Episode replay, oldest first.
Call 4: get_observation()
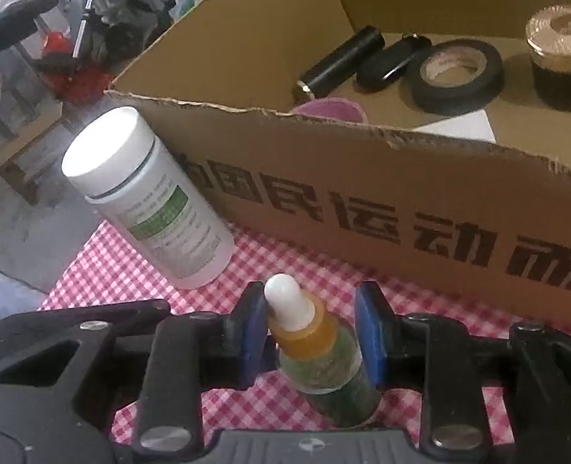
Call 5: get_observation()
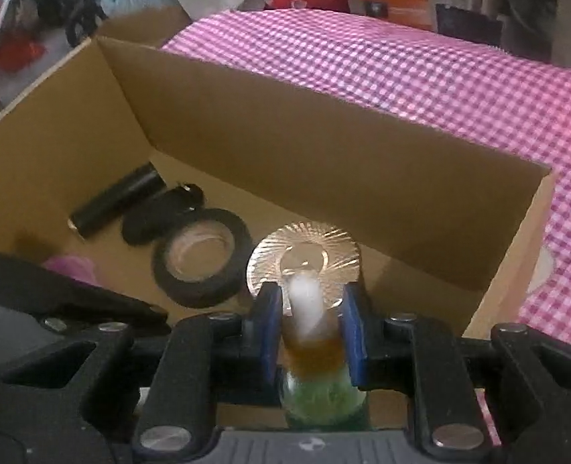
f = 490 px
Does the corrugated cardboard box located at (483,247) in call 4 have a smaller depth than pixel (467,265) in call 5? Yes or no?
Yes
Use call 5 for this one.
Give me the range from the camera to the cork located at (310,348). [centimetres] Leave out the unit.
13.0
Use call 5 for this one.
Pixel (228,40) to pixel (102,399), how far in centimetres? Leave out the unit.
44.3
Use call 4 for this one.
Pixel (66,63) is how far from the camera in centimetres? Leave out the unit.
132.9
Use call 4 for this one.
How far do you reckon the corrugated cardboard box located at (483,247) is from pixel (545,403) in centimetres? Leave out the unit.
11.0
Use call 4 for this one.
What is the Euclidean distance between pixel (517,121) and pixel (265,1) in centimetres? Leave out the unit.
18.6
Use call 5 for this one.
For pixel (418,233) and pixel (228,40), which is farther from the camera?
pixel (228,40)
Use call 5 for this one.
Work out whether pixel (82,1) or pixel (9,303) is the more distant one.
pixel (82,1)
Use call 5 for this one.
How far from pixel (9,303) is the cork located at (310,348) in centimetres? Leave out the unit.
9.2
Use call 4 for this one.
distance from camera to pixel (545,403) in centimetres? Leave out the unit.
6.4
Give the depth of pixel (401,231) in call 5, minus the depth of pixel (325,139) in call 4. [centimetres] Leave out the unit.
8.2
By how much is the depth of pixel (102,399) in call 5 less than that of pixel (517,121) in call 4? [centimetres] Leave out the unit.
19.0
